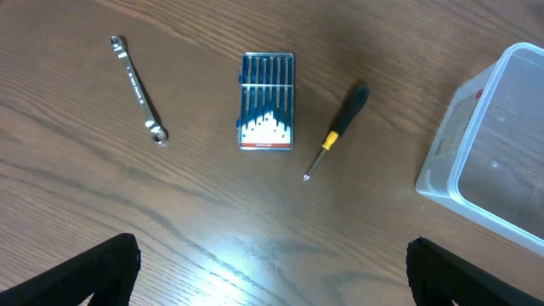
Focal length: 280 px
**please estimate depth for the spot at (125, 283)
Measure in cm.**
9 centimeters

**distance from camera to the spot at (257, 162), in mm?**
367 millimeters

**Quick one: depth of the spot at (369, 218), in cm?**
36 centimeters

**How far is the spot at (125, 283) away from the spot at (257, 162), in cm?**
28 centimeters

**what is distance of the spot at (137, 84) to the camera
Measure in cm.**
38 centimeters

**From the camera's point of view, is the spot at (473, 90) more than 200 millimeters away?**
yes

